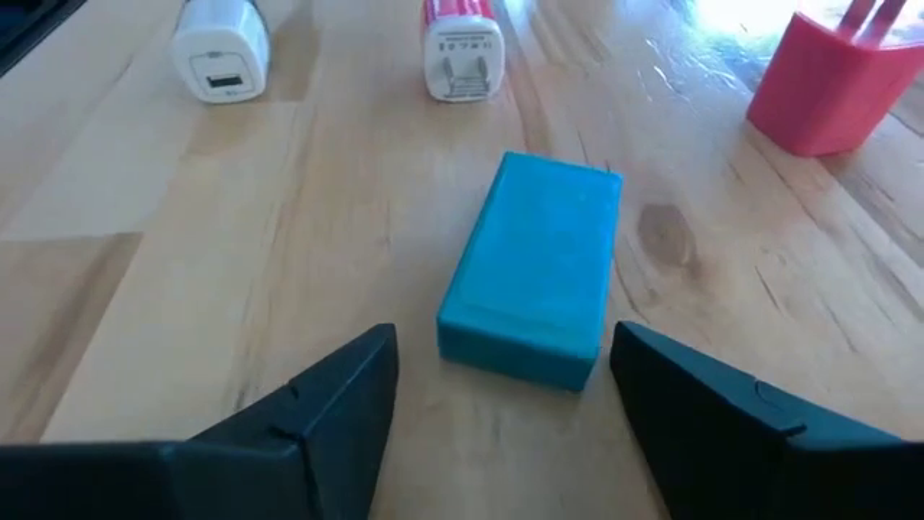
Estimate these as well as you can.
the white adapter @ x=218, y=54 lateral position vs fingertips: 9.8 cm to the left
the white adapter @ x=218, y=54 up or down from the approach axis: Up
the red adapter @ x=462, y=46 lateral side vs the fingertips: Left
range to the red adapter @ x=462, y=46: 16.1 cm
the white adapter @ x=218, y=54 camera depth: 15.9 cm
